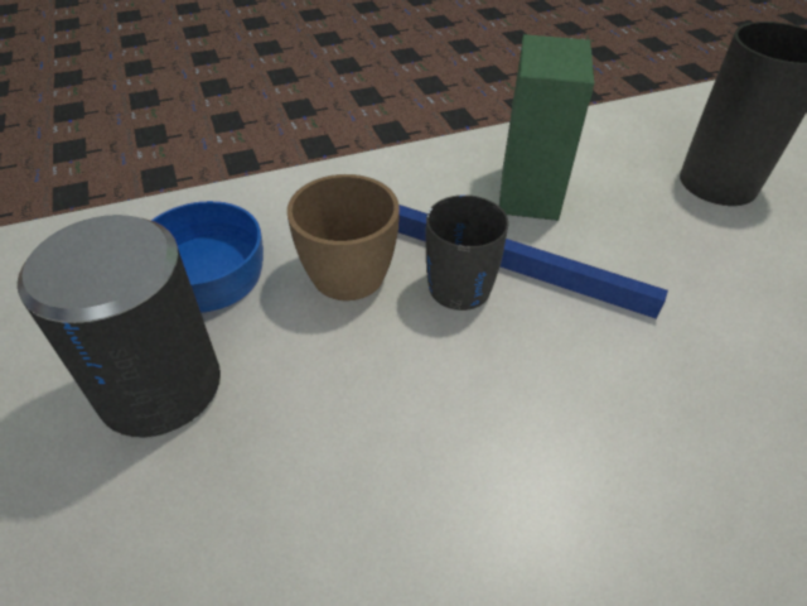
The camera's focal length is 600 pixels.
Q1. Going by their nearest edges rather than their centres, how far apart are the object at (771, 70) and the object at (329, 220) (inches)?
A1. Roughly 10 inches.

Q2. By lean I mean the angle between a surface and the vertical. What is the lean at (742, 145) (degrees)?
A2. Roughly 1 deg.

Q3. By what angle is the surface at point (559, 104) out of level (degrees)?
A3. Roughly 90 deg.

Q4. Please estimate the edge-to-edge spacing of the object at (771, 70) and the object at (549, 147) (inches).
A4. Roughly 4 inches.

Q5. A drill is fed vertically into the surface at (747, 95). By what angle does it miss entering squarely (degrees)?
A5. Roughly 90 deg.

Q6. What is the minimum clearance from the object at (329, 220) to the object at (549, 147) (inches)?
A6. Roughly 4 inches.

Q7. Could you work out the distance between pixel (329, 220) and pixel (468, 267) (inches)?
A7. Roughly 5 inches.

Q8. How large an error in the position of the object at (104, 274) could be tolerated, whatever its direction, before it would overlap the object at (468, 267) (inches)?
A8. Roughly 6 inches.

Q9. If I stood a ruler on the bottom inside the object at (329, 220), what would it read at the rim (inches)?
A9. Roughly 2 inches.

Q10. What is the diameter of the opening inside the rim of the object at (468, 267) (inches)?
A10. Roughly 2 inches.

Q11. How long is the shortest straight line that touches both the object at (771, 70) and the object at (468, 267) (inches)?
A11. Roughly 8 inches.

